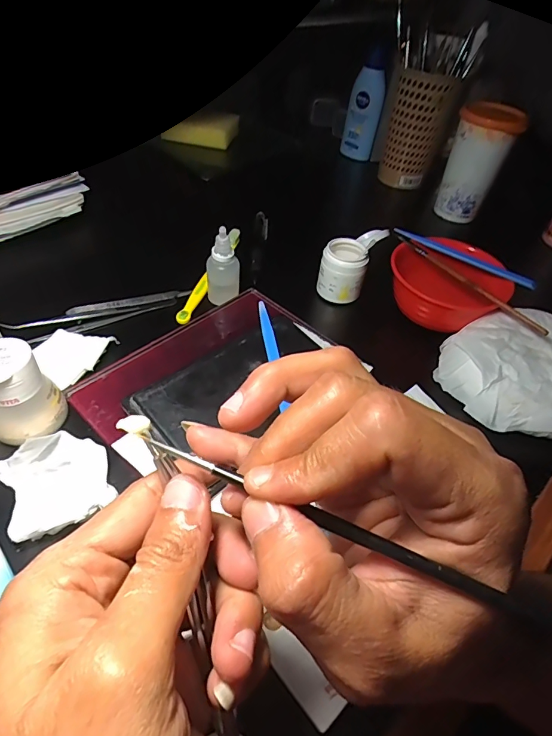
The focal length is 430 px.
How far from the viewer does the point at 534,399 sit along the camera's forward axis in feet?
1.07

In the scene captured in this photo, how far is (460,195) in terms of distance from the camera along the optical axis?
0.55 metres

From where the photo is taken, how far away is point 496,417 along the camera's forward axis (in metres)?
0.33

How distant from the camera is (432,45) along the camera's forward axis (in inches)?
23.69

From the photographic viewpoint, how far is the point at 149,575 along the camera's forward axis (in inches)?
4.92

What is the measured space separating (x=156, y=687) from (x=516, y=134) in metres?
0.60

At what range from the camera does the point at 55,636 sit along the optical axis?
0.12 meters

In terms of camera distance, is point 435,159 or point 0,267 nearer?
point 0,267

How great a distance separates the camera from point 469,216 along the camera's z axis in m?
0.57

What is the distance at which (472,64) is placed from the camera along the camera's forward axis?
0.55m

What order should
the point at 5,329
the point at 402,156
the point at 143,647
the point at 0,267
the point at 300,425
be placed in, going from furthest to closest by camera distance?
the point at 402,156 → the point at 0,267 → the point at 5,329 → the point at 300,425 → the point at 143,647

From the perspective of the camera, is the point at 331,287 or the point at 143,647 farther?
the point at 331,287

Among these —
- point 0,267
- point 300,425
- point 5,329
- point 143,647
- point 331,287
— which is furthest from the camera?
point 0,267

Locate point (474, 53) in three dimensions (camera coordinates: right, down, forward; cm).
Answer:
(25.2, -39.9, 54.4)

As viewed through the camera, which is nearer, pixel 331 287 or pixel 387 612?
pixel 387 612

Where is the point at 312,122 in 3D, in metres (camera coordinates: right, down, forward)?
(0.063, -0.428, 0.748)

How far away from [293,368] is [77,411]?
228 mm

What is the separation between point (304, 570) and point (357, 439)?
36mm

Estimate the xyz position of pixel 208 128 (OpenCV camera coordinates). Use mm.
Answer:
(-98, -350, 627)

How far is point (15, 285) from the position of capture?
1.697 ft

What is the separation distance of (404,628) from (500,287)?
14.08 inches

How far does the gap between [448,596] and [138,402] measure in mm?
230
